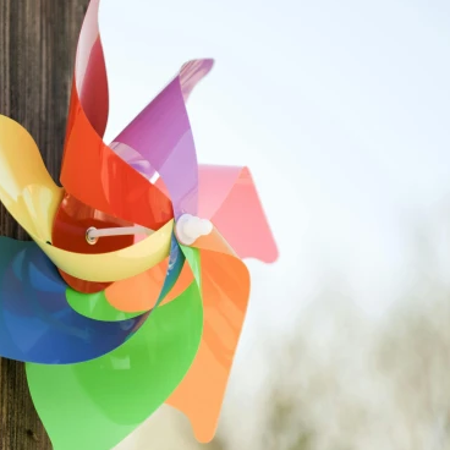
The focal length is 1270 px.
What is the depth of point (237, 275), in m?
0.614
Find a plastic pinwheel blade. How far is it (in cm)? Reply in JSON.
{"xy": [33, 307], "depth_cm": 57.3}
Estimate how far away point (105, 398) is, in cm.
58.0
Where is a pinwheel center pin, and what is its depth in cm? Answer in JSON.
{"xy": [115, 231], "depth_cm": 58.5}
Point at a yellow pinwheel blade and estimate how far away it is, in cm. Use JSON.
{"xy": [44, 199], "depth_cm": 58.3}
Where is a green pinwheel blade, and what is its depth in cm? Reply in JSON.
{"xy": [118, 383], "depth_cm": 58.3}
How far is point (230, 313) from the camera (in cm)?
62.1
